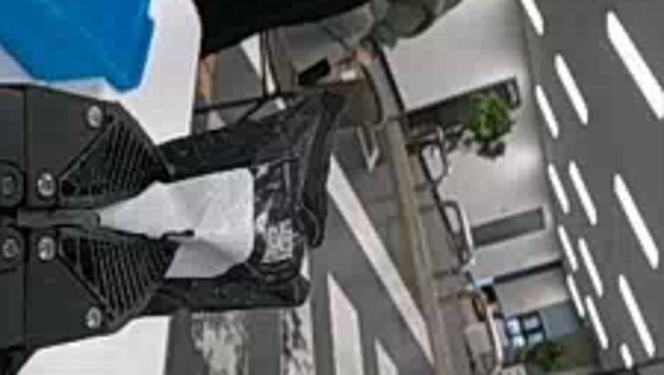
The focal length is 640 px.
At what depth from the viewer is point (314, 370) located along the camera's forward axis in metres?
3.190

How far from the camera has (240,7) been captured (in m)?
2.101

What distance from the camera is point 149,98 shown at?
2.298 ft

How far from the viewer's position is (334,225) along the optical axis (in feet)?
14.821

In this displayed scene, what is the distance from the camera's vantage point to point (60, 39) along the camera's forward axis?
1.565 ft
